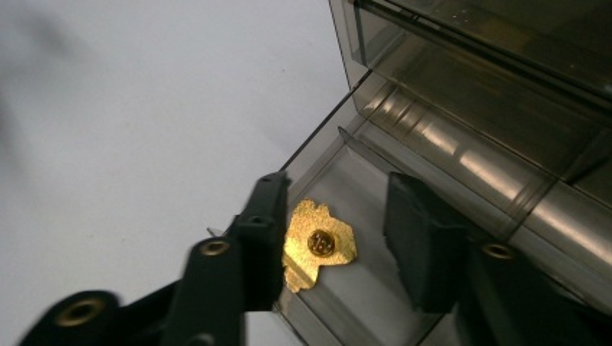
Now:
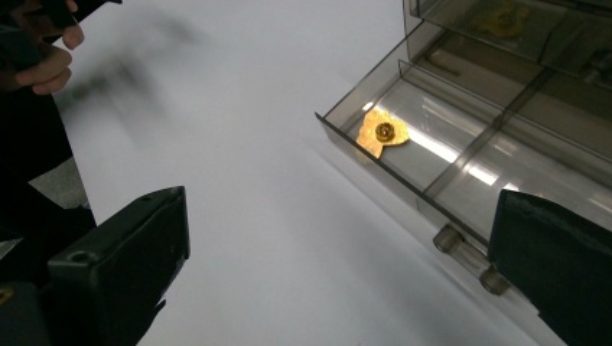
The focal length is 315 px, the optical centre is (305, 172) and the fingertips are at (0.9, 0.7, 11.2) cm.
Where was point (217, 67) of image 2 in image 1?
[97, 100]
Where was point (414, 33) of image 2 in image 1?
[361, 86]
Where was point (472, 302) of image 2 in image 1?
out of view
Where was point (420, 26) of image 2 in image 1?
[368, 78]
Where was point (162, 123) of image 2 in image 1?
[19, 189]
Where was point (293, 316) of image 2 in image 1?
out of view
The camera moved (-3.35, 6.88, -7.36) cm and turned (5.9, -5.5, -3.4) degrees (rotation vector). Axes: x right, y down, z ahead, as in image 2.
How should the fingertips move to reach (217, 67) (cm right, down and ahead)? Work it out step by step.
Same point in image 1: (97, 100)
Lens distortion: small
Corrected for the turn = (97, 100) rotated by (-5.9, 5.5, 3.4) degrees = (145, 126)
Disparity in x = 145 − 217 = -72 px
Pixels from centre = 145 − 305 = -160 px
Depth = (focal length × move right − pixels from centre × move ahead) / disparity = (315 × (-3.35) − (-160) × (-7.36)) / (-72) = (-1055.25 − 1177.6) / (-72) = -2232.85 / (-72) = 31.0 cm
Right of the camera ≈ -8.8 cm
Down from the camera ≈ -10.5 cm
Offset = (right, down, depth) − fingertips = (-8.8, -10.5, 31.0) − (0.9, 0.7, 11.2) = (-9.7, -11.2, 19.8) cm
Between the fingers? no
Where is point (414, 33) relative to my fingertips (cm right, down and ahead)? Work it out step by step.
Same point in image 1: (361, 86)
Lens distortion: small
Corrected for the turn = (361, 86) rotated by (-5.9, 5.5, 3.4) degrees = (395, 123)
Disparity in y = 123 − 33 = 90 px
Pixels from centre = 123 − 172 = -49 px
Depth = (focal length × move down − pixels from centre × move ahead) / disparity = (315 × 6.88 − (-49) × (-7.36)) / 90 = (2167.2 − 360.64) / 90 = 1806.56 / 90 = 20.1 cm
Right of the camera = (x − centre x) × depth / focal length = (414 − 305) × 20.1 / 315 = 7.0 cm
Down from the camera = (y − centre y) × depth / focal length = (33 − 172) × 20.1 / 315 = -8.9 cm
Offset = (right, down, depth) − fingertips = (7.0, -8.9, 20.1) − (0.9, 0.7, 11.2) = (6.1, -9.6, 8.9) cm
Between the fingers? no
